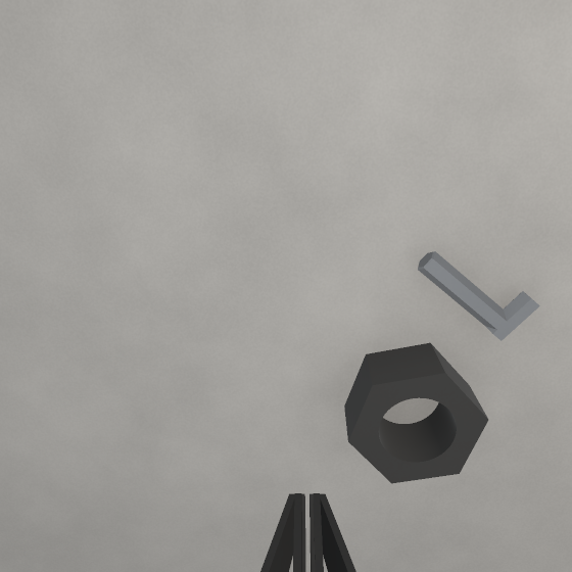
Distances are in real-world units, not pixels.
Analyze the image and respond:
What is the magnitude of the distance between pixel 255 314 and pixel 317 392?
0.122 feet

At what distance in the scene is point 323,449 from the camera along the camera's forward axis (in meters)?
0.184

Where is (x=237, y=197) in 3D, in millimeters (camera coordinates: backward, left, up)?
(-153, 15, 28)

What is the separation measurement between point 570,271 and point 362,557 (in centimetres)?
13.9

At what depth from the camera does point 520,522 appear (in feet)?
0.629

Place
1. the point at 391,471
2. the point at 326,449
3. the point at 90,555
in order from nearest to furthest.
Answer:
the point at 391,471, the point at 326,449, the point at 90,555

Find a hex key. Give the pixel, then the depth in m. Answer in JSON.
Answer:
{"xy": [476, 297], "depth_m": 0.153}

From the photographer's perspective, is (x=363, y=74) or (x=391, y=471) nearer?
(x=363, y=74)

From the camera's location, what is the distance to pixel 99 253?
162 mm

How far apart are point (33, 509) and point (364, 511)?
136 mm

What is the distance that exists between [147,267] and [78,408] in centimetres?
6.5

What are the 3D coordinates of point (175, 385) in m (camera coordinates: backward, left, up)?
(-0.178, 0.040, -0.036)

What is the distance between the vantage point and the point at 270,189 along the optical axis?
15.2 centimetres

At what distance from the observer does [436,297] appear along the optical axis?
161 mm

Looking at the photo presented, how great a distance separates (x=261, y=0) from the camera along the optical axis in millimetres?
134

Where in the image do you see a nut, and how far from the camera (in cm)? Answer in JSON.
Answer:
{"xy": [422, 438], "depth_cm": 16.9}

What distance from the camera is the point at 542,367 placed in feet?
0.551

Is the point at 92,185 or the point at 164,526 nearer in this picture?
the point at 92,185

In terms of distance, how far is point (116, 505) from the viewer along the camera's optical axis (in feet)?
0.653
